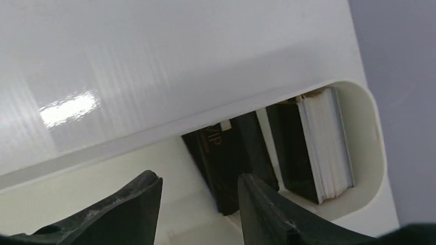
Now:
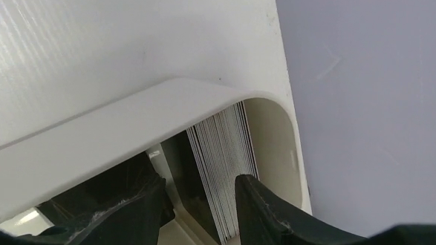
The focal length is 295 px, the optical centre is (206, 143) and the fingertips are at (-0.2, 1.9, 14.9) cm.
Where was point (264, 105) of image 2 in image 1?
[350, 90]
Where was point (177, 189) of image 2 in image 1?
[280, 165]
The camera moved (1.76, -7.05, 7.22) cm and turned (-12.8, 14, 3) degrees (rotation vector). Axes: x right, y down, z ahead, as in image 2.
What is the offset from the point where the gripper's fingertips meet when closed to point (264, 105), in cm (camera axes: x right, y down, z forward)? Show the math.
Same point in image 1: (350, 90)
Lens distortion: small
With the camera's turn undone = (350, 90) rotated by (12.8, -14, -3) degrees = (271, 20)
Disparity in y = 20 - 105 = -85 px
Pixels from centre = 20 - 143 = -123 px
Depth = (focal length * move down - pixels from centre * move ahead) / disparity = (295 * (-7.05) - (-123) * 7.22) / (-85) = (-2079.75 - (-888.06)) / (-85) = -1191.69 / (-85) = 14.0 cm
Right of the camera = (x - centre x) * depth / focal length = (264 - 206) * 14.0 / 295 = 2.8 cm
Down from the camera = (y - centre y) * depth / focal length = (105 - 143) * 14.0 / 295 = -1.8 cm
From the fingertips = (right, down, depth) - fingertips = (2.8, -1.8, 14.0) - (-0.2, 1.9, 14.9) = (3.0, -3.7, -0.9) cm
Is that point where the fingertips would close? no
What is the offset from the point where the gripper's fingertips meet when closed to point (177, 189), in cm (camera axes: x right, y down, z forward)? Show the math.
Same point in image 1: (280, 165)
Lens distortion: small
With the camera's turn undone = (280, 165) rotated by (12.8, -14, -3) degrees = (206, 97)
Disparity in y = 97 - 189 = -92 px
Pixels from centre = 97 - 143 = -46 px
Depth = (focal length * move down - pixels from centre * move ahead) / disparity = (295 * (-7.05) - (-46) * 7.22) / (-92) = (-2079.75 - (-332.12)) / (-92) = -1747.63 / (-92) = 19.0 cm
Right of the camera = (x - centre x) * depth / focal length = (177 - 206) * 19.0 / 295 = -1.9 cm
Down from the camera = (y - centre y) * depth / focal length = (189 - 143) * 19.0 / 295 = 3.0 cm
From the fingertips = (right, down, depth) - fingertips = (-1.9, 3.0, 19.0) - (-0.2, 1.9, 14.9) = (-1.7, 1.1, 4.1) cm
Is that point where the fingertips would close? no
